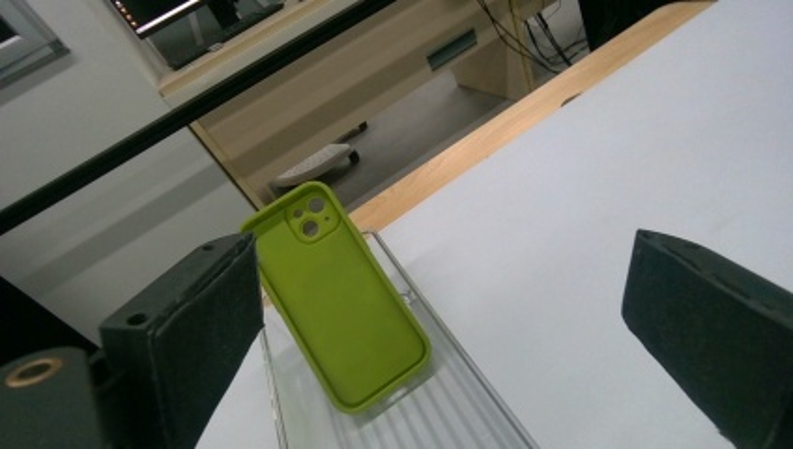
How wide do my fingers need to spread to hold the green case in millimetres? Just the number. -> 74
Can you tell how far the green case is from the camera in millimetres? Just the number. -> 279
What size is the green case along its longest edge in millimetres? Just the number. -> 153
